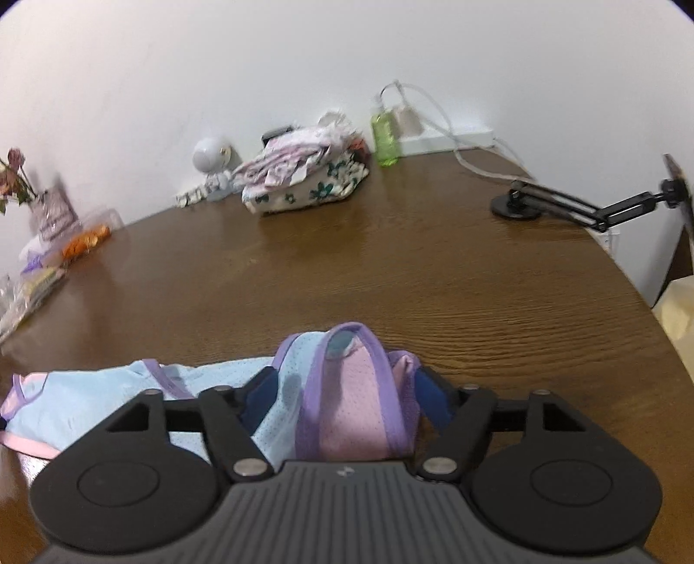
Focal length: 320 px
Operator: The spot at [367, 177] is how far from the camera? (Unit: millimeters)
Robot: 482 millimeters, roughly.
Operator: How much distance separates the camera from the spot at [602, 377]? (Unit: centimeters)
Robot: I'd estimate 14.3 centimeters.
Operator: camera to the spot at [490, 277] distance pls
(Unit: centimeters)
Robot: I'd estimate 23.8 centimeters.
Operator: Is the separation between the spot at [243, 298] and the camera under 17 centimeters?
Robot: no
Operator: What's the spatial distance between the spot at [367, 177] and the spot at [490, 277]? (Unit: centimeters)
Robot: I'd say 30.8 centimeters.
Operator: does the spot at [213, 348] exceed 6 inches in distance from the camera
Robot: yes
